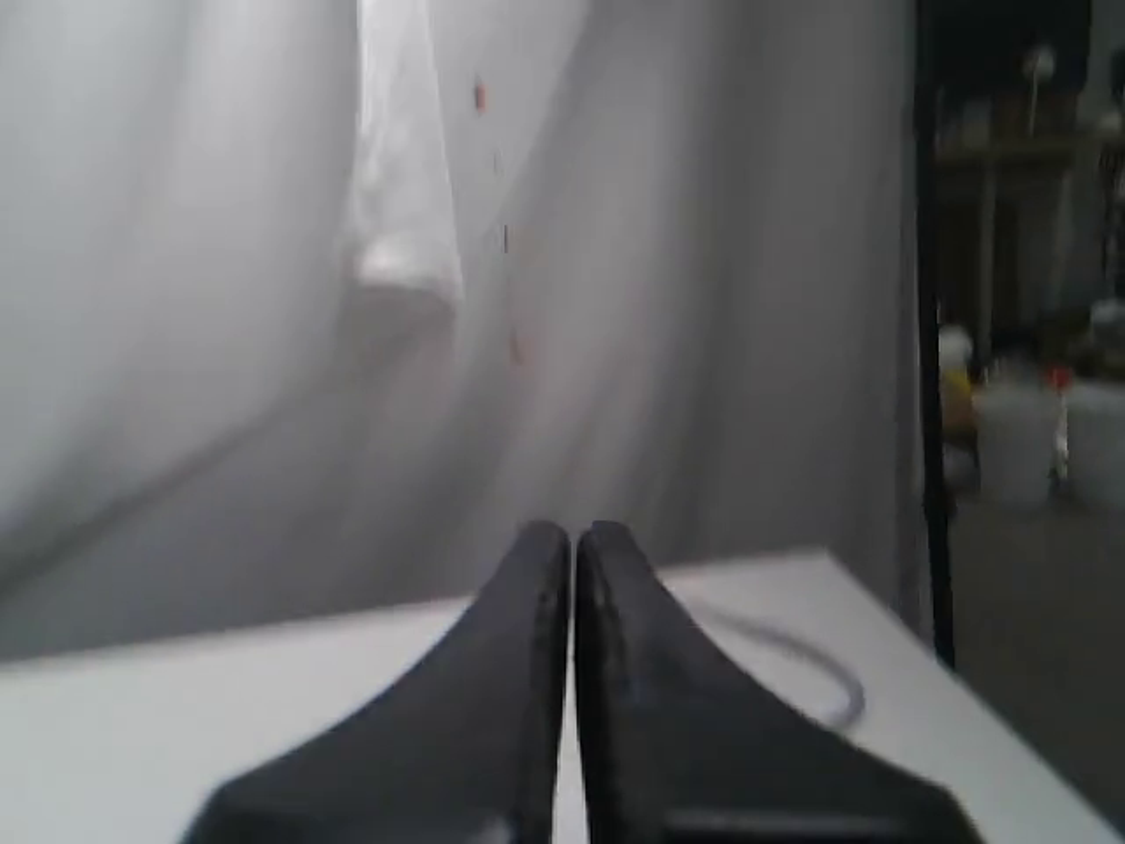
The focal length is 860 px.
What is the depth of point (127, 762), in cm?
52.8
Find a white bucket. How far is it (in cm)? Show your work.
Pixel: (1016, 417)
Endpoints: (1016, 385), (1016, 505)
Span in the image = 505 - 385 = 120 px
Actual span ≈ 41.8 cm
Depth = focal length × actual span / span in the image = 860 × 41.8 / 120 = 299.6 cm
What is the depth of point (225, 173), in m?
0.86
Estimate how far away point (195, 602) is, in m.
0.95
